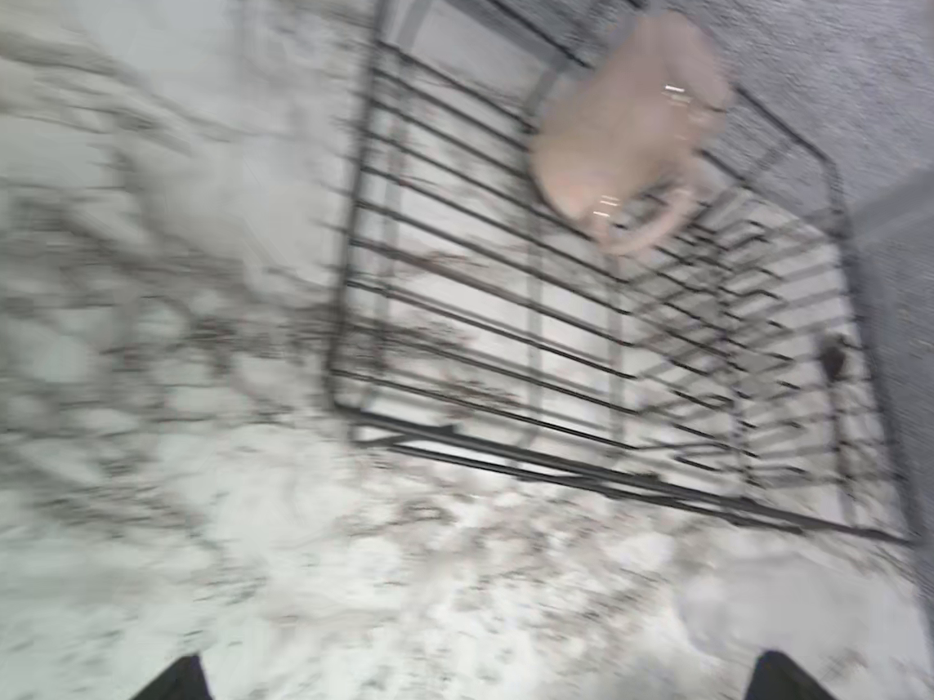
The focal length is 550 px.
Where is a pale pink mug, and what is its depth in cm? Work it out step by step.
Position in the image: (627, 127)
Edge pixels: (588, 72), (699, 204)
Apparent size = sqrt((699 - 588)**2 + (204 - 72)**2) = 172 px
True size ~ 11.0 cm
Depth = focal length * true size / apparent size = 550 * 11.0 / 172 = 35.2 cm
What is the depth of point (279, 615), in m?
0.256
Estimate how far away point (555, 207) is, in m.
0.439
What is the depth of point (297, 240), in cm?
31.3
